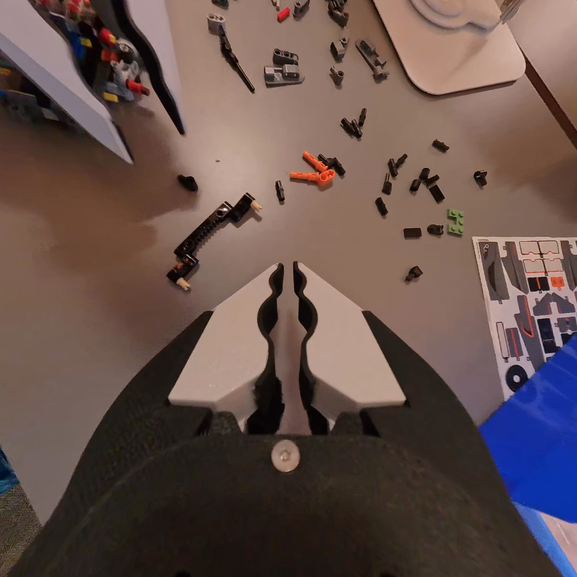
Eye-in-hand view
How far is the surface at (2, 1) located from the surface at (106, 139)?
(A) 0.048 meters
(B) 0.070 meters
A
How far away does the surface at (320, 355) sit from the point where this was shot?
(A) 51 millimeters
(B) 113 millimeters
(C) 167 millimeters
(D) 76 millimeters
D
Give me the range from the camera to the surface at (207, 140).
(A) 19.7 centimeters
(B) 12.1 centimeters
A
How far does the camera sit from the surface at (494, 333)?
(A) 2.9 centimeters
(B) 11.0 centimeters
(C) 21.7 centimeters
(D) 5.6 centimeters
C
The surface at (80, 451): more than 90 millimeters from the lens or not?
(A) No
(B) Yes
B
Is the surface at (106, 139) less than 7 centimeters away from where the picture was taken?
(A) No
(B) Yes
A
